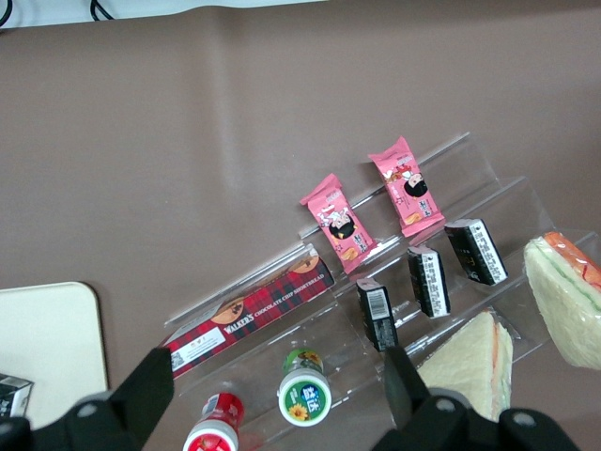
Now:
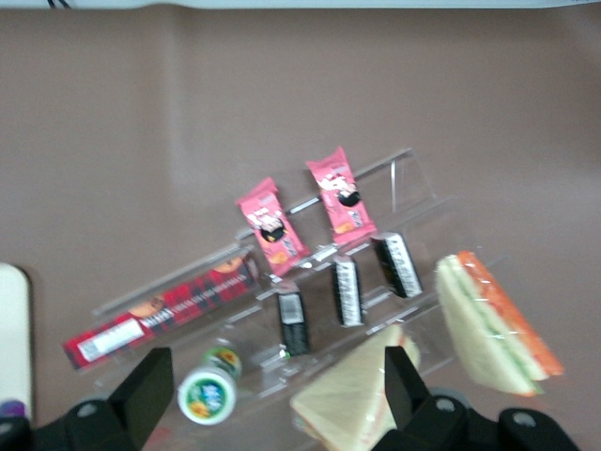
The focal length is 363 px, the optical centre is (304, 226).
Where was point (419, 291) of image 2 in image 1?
[504, 276]
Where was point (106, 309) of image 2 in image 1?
[175, 318]
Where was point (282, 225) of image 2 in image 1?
[350, 221]
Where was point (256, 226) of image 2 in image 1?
[325, 224]
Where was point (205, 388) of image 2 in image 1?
[303, 390]
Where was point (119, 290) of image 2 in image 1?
[186, 299]
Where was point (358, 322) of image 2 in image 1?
[445, 313]
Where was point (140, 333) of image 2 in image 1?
[223, 339]
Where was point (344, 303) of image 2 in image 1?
[431, 295]
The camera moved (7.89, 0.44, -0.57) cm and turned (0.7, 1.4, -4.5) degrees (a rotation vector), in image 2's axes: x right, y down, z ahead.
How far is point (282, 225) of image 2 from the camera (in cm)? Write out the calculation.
In image 1: (350, 221)
Lens distortion: small
Without the rotation = (350, 221) rotated by (-0.7, -1.4, 4.5) degrees = (341, 229)
Parallax in x = 341 - 282 = 59 px
Pixels from centre = 341 - 304 = 37 px
Depth = (focal length * move right - pixels from centre * move ahead) / parallax = (363 * 7.89 - 37 * (-0.57)) / 59 = (2864.07 - (-21.09)) / 59 = 2885.16 / 59 = 48.9 cm
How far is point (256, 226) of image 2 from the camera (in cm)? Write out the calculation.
In image 1: (325, 224)
Lens distortion: small
Without the rotation = (325, 224) rotated by (-0.7, -1.4, 4.5) degrees = (316, 230)
Parallax in x = 316 - 256 = 60 px
Pixels from centre = 316 - 304 = 12 px
Depth = (focal length * move right - pixels from centre * move ahead) / parallax = (363 * 7.89 - 12 * (-0.57)) / 60 = (2864.07 - (-6.84)) / 60 = 2870.91 / 60 = 47.8 cm
